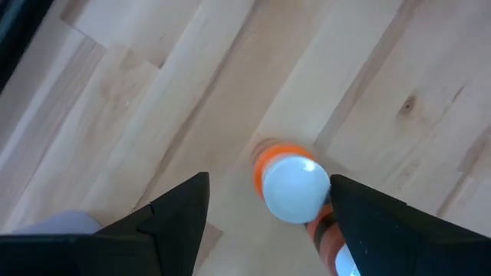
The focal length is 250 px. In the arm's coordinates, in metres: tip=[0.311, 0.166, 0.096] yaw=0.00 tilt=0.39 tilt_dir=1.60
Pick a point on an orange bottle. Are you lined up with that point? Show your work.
Orange bottle: at (291, 188)
Going straight down, the gripper lands at: (270, 183)
Gap right in the image ≈ 0.007 m
Gap up in the image ≈ 0.000 m
Image right, in the arm's axes = (cos(yaw), sin(yaw)) = (cos(0.00), sin(0.00)) = (1.000, 0.000)
Image up, in the arm's axes = (-sin(yaw), cos(yaw)) = (0.000, 1.000)
Move = gap right × image right + gap up × image up = 0.007 × (1.000, 0.000) + 0.000 × (0.000, 1.000) = (0.007, 0.000) m
Target = tip + move = (0.311, 0.166) + (0.007, 0.000) = (0.318, 0.166) m
Length of the move = √(0.007² + 0.000²) = 0.007 m
Lined up (within 0.02 m)? 0.007 < 0.02, so yes
